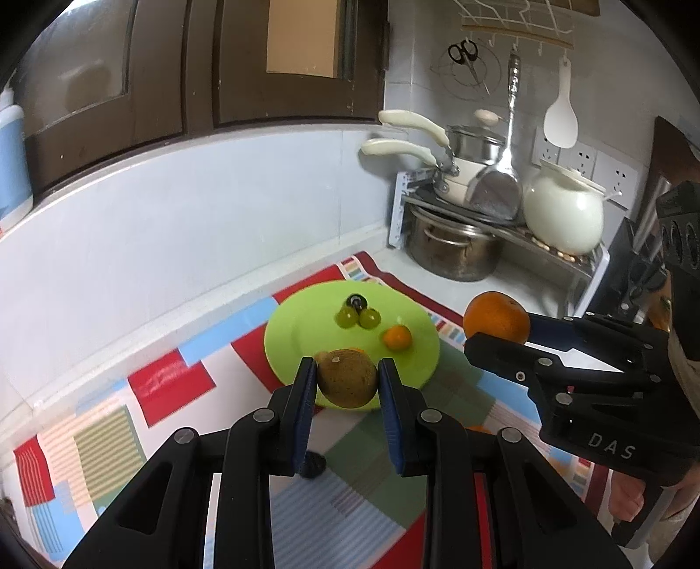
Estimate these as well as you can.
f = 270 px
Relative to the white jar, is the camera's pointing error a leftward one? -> Yes
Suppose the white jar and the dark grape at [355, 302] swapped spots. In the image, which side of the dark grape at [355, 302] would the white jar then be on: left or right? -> Left
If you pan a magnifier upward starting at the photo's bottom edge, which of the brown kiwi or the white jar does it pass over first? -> The brown kiwi
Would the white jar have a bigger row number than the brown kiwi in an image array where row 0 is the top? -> No
